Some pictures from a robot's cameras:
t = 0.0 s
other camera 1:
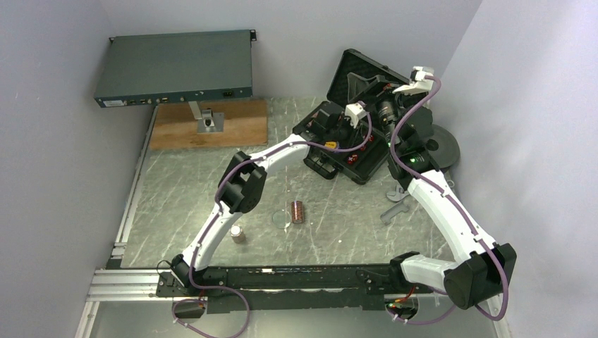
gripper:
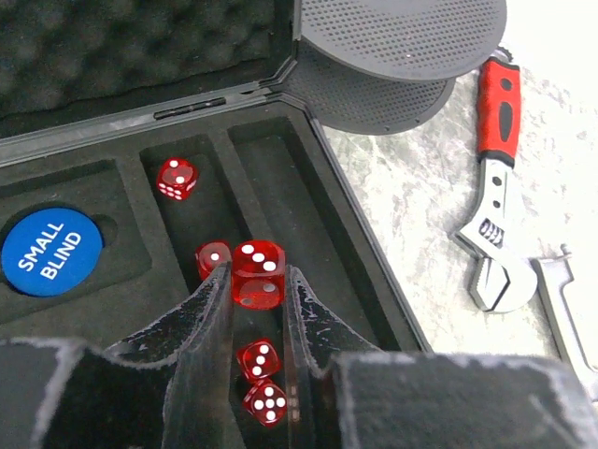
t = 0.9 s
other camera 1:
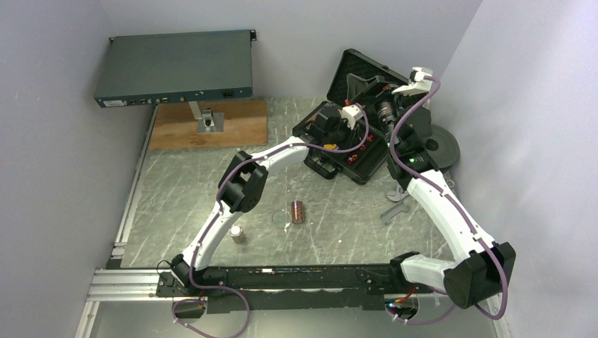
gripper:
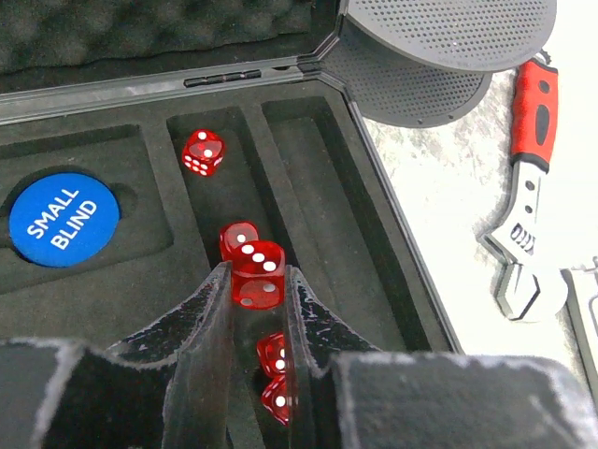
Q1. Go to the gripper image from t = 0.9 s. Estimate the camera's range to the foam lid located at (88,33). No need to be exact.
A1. 19 centimetres, roughly.

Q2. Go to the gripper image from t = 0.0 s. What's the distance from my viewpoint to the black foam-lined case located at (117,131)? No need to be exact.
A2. The black foam-lined case located at (117,131) sits about 22 centimetres away.

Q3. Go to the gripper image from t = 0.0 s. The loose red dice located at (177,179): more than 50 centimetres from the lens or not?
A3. no

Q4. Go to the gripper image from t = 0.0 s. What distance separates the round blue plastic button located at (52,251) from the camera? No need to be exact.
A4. I'd say 20 centimetres.

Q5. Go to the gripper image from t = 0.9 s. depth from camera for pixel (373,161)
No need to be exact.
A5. It's 23 centimetres away.

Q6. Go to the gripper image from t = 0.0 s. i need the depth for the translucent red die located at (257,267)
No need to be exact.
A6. I'd say 14 centimetres.

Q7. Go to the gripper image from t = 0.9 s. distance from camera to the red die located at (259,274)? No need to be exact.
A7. I'd estimate 14 centimetres.

